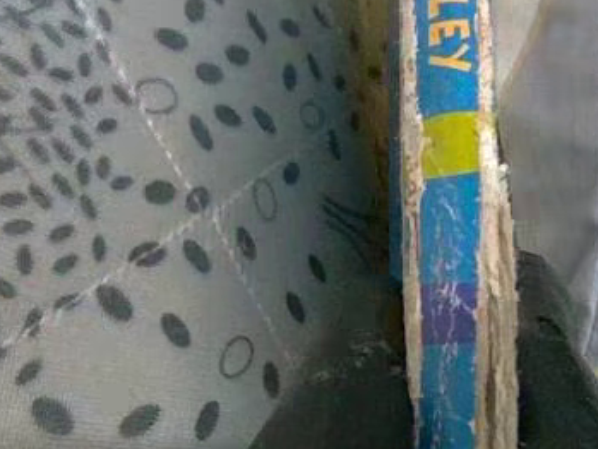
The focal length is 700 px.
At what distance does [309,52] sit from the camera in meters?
0.180

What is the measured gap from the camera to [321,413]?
6.2 centimetres

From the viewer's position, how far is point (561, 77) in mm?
236

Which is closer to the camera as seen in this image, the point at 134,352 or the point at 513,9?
the point at 134,352

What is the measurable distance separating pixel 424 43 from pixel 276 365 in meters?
0.088

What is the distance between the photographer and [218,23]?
0.518 feet

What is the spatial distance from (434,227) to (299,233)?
0.316 ft

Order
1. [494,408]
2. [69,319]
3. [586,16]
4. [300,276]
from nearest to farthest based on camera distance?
[494,408], [69,319], [300,276], [586,16]

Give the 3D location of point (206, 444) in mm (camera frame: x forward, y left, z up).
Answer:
(127, 17, -40)

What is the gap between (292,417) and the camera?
6.4cm

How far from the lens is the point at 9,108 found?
0.118 m

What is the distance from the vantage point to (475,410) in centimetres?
5.9

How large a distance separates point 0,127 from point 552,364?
92mm

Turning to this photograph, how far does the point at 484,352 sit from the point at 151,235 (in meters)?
0.084

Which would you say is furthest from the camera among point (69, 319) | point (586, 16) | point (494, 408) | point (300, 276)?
point (586, 16)

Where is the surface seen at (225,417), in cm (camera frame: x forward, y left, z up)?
(13.2, 1.4, -3.7)

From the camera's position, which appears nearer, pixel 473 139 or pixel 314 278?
pixel 473 139

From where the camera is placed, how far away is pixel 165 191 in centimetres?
13.6

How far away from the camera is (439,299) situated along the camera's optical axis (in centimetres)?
6.2

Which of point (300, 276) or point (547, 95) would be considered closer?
point (300, 276)

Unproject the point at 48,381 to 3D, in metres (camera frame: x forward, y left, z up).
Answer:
(0.110, 0.038, -0.024)
